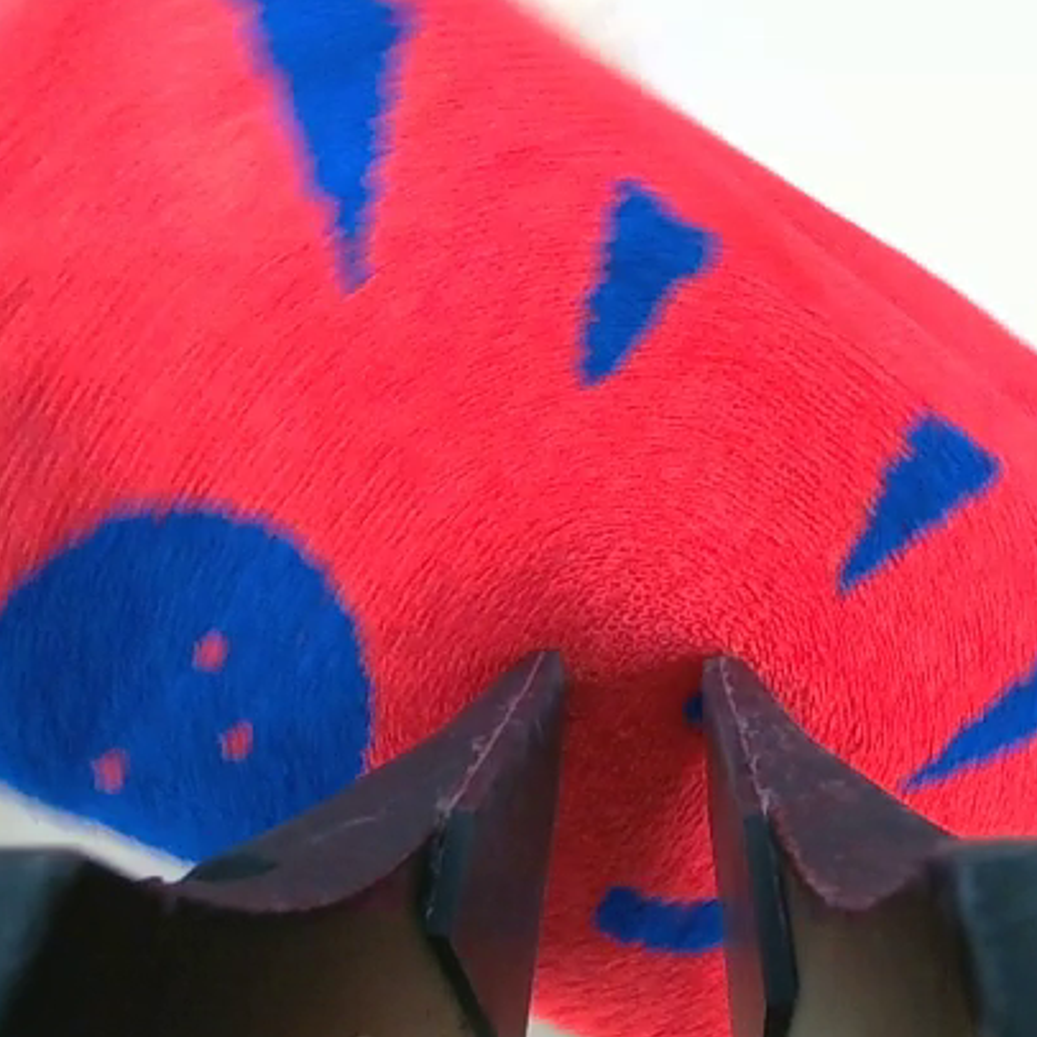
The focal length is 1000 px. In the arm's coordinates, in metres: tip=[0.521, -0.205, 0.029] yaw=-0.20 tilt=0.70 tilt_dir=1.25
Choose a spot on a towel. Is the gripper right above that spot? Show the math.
Towel: at (323, 356)
Going straight down, the gripper lands at: (629, 672)
Offset right in the picture ≈ -0.040 m
Offset up in the picture ≈ 0.046 m
Picture right, in the arm's axes = (cos(yaw), sin(yaw)) = (cos(-0.20), sin(-0.20)) = (0.980, -0.199)
Picture up, in the arm's axes = (-sin(yaw), cos(yaw)) = (0.199, 0.980)
Move = offset right × picture right + offset up × picture up = -0.040 × (0.980, -0.199) + 0.046 × (0.199, 0.980) = (-0.030, 0.053) m
New position = tip + move = (0.521, -0.205) + (-0.030, 0.053) = (0.491, -0.152) m
Distance to move = √((-0.030)² + 0.053²) = 0.061 m
Lined up (within 0.02 m)? 0.061 ≥ 0.02, so no
